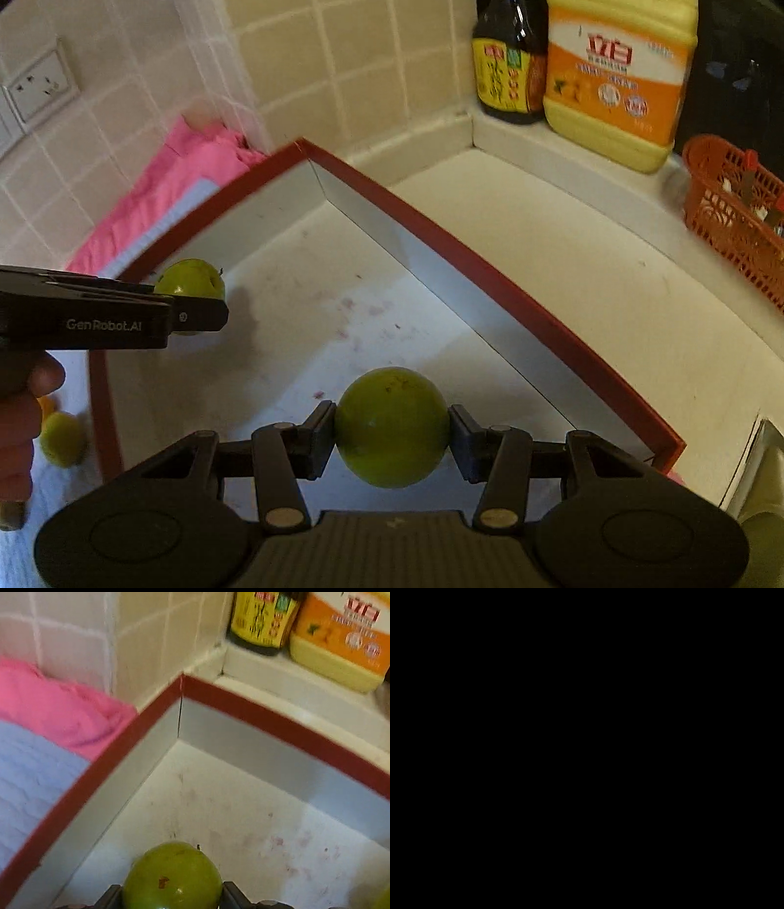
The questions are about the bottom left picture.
What's the range from the camera to the surface at (65, 866)?
Answer: About 16.9 centimeters from the camera.
is the surface at (351, 723) behind the surface at (230, 863) depth-wise
(Y/N)
Answer: Y.
Is the surface at (284, 733) at a shallower depth than the surface at (152, 647)? (Y/N)
Answer: Y.
distance from the surface at (284, 733) to the surface at (291, 843)?
Answer: ~7.9 centimeters
What depth does the camera see the surface at (46, 785) at?
Answer: It's 22.1 centimeters away.
For this image, determine the depth of the surface at (291, 843).
Answer: It's about 22.0 centimeters away.
